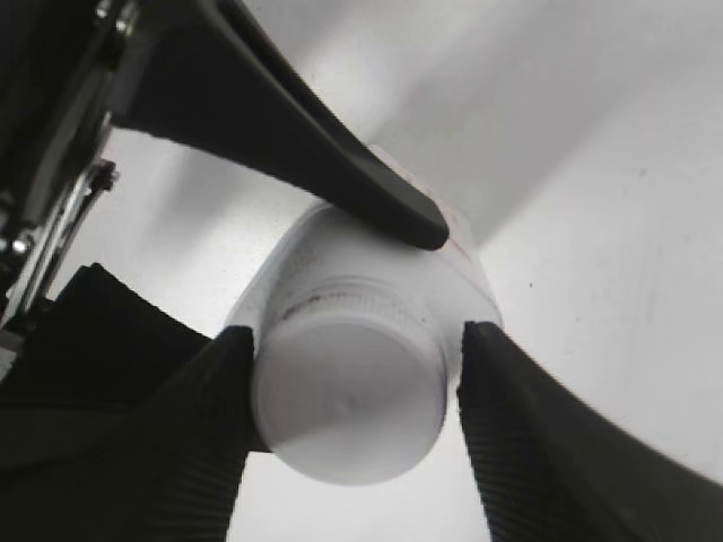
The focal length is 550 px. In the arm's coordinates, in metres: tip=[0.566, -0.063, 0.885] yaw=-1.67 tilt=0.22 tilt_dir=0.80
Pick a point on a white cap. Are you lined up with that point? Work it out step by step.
White cap: at (350, 375)
Spot straight below the gripper: (359, 366)
Gap right in the picture ≈ 0.001 m
Gap up in the picture ≈ 0.006 m
Picture right, in the arm's axes = (cos(yaw), sin(yaw)) = (cos(-1.67), sin(-1.67)) = (-0.099, -0.995)
Picture up, in the arm's axes = (-sin(yaw), cos(yaw)) = (0.995, -0.099)
Move = gap right · picture right + gap up · picture up = 0.001 · (-0.099, -0.995) + 0.006 · (0.995, -0.099) = (0.006, -0.002) m
Goal = tip + move = (0.566, -0.063) + (0.006, -0.002) = (0.572, -0.065) m
Distance to move = √(0.006² + (-0.002)²) = 0.006 m
Lined up (within 0.02 m)? 0.006 < 0.02, so yes
